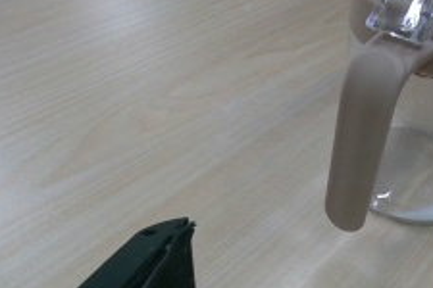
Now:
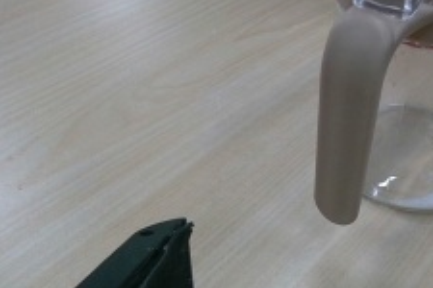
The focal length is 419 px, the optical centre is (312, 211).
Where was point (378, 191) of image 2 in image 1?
[378, 202]
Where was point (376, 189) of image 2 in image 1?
[376, 201]
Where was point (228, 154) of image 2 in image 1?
[239, 163]
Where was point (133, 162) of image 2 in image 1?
[151, 166]
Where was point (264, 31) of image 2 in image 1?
[274, 51]
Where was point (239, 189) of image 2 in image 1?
[250, 195]
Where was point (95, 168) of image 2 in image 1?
[114, 170]
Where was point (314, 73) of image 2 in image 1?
[320, 93]
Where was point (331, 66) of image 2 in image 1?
[350, 89]
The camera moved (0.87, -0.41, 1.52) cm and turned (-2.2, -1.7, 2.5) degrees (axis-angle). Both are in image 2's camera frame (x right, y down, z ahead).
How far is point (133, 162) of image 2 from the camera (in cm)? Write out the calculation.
In image 1: (151, 166)
Lens distortion: small
With the camera's turn undone = (151, 166) rotated by (2.2, 1.7, -2.5) degrees = (162, 157)
Parallax in x = 162 - 133 = 29 px
Pixels from centre = 162 - 312 = -150 px
Depth = (focal length * move right - pixels from centre * move ahead) / parallax = (419 * 0.87 - (-150) * 1.52) / 29 = (364.53 - (-228)) / 29 = 592.53 / 29 = 20.4 cm
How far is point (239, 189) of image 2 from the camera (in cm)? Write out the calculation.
In image 1: (250, 195)
Lens distortion: small
With the camera's turn undone = (250, 195) rotated by (2.2, 1.7, -2.5) degrees = (262, 181)
Parallax in x = 262 - 239 = 23 px
Pixels from centre = 262 - 312 = -50 px
Depth = (focal length * move right - pixels from centre * move ahead) / parallax = (419 * 0.87 - (-50) * 1.52) / 23 = (364.53 - (-76)) / 23 = 440.53 / 23 = 19.2 cm
